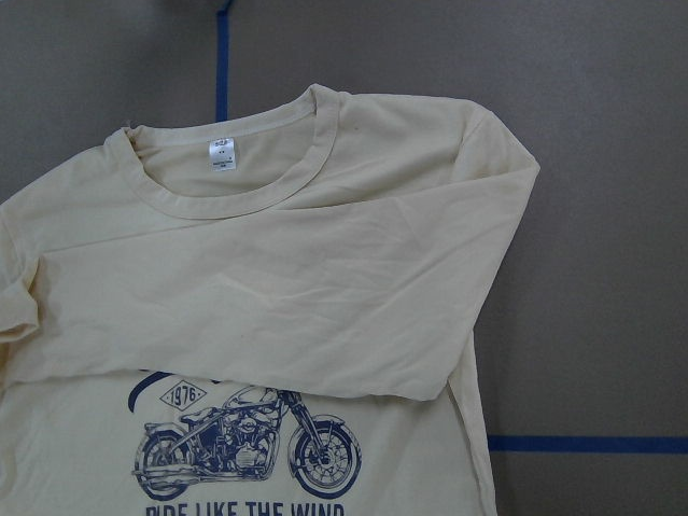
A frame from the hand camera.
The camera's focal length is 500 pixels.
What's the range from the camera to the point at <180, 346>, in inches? ~14.9 in
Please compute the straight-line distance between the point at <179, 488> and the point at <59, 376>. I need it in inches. ~5.3 in
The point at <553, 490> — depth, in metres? ~0.314 m
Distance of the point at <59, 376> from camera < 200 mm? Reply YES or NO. NO
